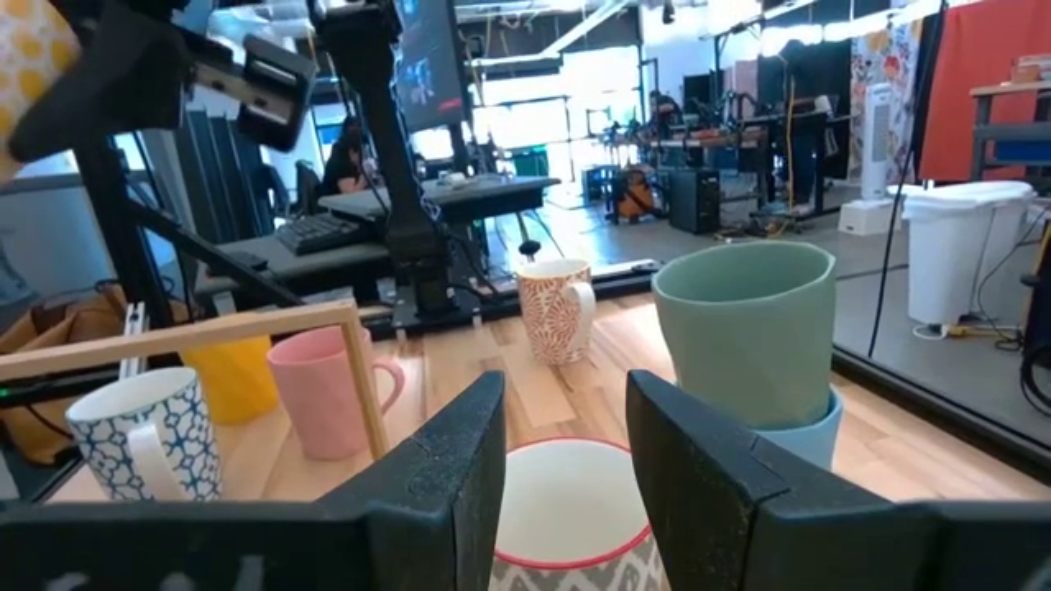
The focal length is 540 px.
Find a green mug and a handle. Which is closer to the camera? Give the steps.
Green mug: at (746, 375), depth ≈ 26.0 cm
Handle: at (151, 465), depth ≈ 36.2 cm
Comparison: 26.0 < 36.2
Closer to the camera: green mug
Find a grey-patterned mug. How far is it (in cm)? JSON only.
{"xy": [140, 424], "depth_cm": 36.4}
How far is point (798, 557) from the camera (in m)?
0.053
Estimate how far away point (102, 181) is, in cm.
63.0
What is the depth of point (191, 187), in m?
3.594
